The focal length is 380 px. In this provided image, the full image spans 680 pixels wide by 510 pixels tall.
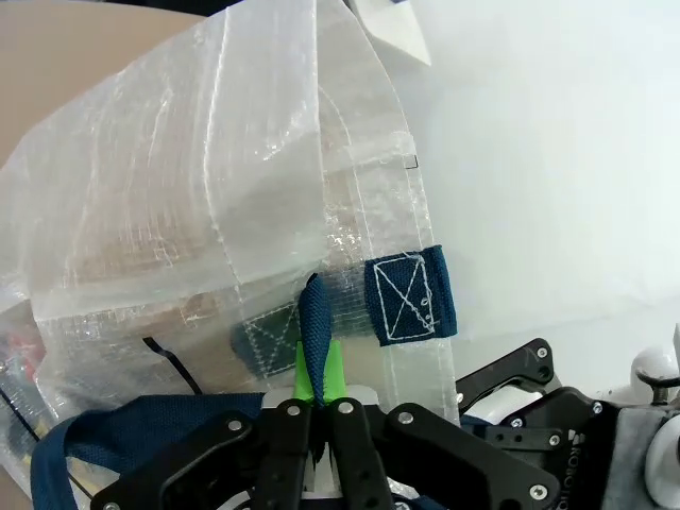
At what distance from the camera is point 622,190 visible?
3.618ft

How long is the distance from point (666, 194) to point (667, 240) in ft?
0.563

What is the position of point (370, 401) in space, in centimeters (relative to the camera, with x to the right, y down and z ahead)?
(0.7, 4.0, 11.6)

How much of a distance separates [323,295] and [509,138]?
1362 mm

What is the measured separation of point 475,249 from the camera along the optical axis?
1445 mm

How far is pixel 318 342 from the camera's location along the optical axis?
12.7 centimetres

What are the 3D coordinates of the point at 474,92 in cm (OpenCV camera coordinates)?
(46.8, -67.0, 125.8)

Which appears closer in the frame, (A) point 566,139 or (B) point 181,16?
(B) point 181,16

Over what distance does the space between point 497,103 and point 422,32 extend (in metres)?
0.412

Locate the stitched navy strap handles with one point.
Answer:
[409, 298]

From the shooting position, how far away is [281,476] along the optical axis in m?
0.081

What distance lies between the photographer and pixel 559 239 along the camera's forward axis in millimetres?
1276

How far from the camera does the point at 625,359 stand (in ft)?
3.696

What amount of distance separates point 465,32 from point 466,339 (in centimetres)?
122.3

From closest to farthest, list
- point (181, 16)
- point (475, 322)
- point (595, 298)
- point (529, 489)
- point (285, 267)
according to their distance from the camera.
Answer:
point (529, 489)
point (285, 267)
point (181, 16)
point (595, 298)
point (475, 322)

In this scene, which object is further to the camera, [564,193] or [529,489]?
[564,193]

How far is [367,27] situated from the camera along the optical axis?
801mm

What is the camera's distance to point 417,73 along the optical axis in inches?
52.80
